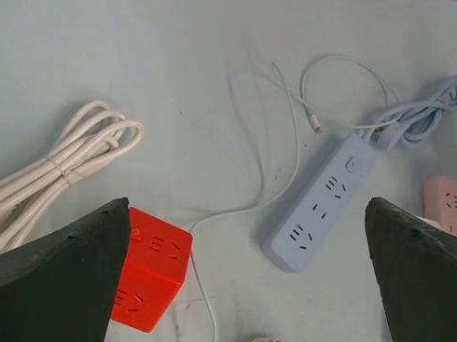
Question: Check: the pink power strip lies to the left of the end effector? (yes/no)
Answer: no

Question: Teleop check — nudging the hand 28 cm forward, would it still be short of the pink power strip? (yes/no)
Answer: no

